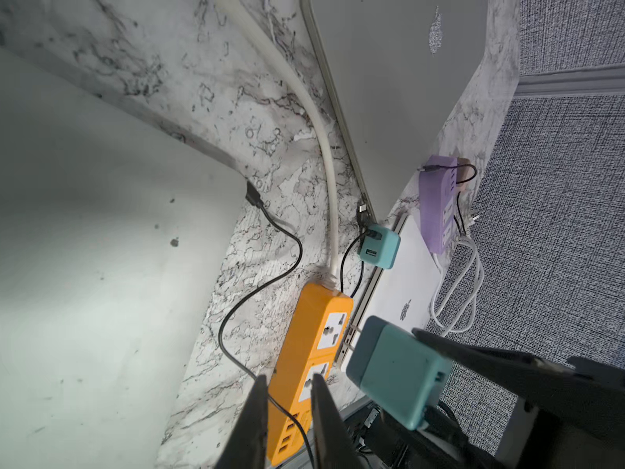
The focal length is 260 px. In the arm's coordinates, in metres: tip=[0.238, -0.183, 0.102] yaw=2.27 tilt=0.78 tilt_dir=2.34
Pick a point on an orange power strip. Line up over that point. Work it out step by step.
Orange power strip: pixel (310, 348)
Where the gripper would land: (186, 294)
Offset right in the image: about 0.088 m
Offset up in the image: about -0.086 m
Image right, in the arm's axes = (cos(yaw), sin(yaw)) = (cos(2.27), sin(2.27)) = (-0.644, 0.765)
Image up, in the arm's axes = (-sin(yaw), cos(yaw)) = (-0.765, -0.644)
Move = offset right * image right + offset up * image up = 0.088 * (-0.644, 0.765) + (-0.086) * (-0.765, -0.644) = (0.009, 0.123) m
New position = tip + move = (0.238, -0.183) + (0.009, 0.123) = (0.247, -0.060) m
Length of the move = sqrt(0.009^2 + 0.123^2) = 0.123 m
Lined up before moving (within 0.02 m)? 0.123 >= 0.02, so no
